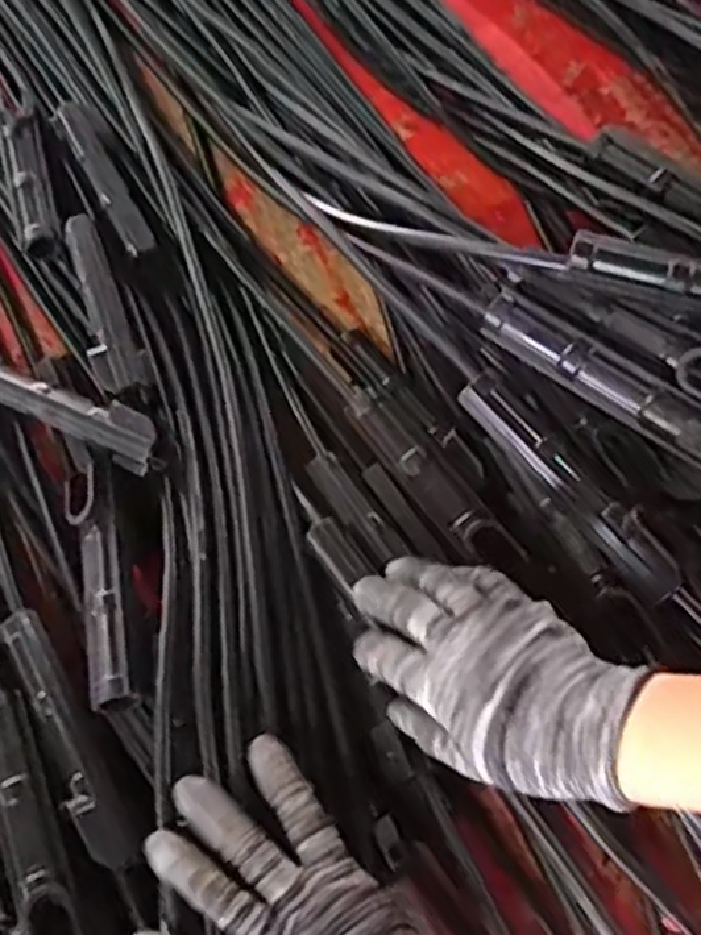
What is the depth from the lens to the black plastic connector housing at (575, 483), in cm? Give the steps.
Edge pixels: (472, 380), (673, 594)
True size across the view ≈ 16.2 cm
Size in the image = √((673 − 472)² + (594 − 380)²) = 294 px
Focal length ≈ 900 px
Distance from the camera = focal length × true size ÷ size in the image = 900 × 16.2 ÷ 294 = 49.6 cm
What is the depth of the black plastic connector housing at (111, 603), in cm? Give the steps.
Edge pixels: (90, 518), (115, 705)
True size across the view ≈ 10.7 cm
Size in the image = √((115 − 90)² + (705 − 518)²) = 189 px
Distance from the camera = focal length × true size ÷ size in the image = 900 × 10.7 ÷ 189 = 51.0 cm
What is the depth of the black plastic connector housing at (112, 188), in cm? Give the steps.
Edge pixels: (70, 101), (149, 251)
True size across the view ≈ 12.5 cm
Size in the image = √((149 − 70)² + (251 − 101)²) = 170 px
Distance from the camera = focal length × true size ÷ size in the image = 900 × 12.5 ÷ 170 = 66.2 cm
